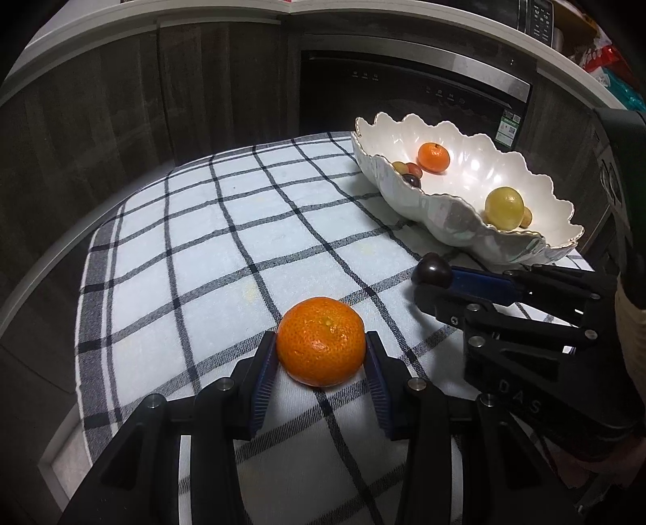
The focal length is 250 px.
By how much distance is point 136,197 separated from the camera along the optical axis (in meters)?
0.24

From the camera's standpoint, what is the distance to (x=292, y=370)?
101 millimetres

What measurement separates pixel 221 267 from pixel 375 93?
589 mm

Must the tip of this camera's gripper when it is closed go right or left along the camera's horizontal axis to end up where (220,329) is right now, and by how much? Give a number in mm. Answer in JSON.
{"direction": "left", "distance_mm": 59}

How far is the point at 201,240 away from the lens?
189 millimetres

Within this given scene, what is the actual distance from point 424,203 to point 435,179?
0.540 ft

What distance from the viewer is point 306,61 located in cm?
49.9

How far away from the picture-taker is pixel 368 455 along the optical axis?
0.10 m

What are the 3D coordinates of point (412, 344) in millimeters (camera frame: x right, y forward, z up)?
(59, 143, -44)

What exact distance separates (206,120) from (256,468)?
617mm

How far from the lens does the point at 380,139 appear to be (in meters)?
0.27

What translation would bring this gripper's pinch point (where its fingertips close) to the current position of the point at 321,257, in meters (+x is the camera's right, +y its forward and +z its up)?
(0.002, 0.056, 0.048)

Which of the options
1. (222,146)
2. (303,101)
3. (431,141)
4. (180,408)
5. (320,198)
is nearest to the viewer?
(180,408)

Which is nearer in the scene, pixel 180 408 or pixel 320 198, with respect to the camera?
pixel 180 408

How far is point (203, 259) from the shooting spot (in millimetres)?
176

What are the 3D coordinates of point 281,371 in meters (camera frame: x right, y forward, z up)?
(-0.020, 0.127, -0.053)

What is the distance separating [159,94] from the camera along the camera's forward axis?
1.018 ft

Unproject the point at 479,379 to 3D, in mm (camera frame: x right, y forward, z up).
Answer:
(54, 66, -36)

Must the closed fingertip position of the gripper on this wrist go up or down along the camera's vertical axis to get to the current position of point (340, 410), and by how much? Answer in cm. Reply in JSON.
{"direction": "down", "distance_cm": 3.6}

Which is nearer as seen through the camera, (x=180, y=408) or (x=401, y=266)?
(x=180, y=408)

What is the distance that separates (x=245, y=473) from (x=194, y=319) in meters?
0.10

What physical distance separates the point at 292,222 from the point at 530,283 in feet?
0.62

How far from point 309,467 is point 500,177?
402 millimetres

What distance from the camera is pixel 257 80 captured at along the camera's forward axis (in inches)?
19.20

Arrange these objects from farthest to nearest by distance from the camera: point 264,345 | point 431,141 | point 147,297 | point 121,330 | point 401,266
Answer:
1. point 431,141
2. point 401,266
3. point 147,297
4. point 121,330
5. point 264,345

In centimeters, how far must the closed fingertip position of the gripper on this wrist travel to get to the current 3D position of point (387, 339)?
4.5
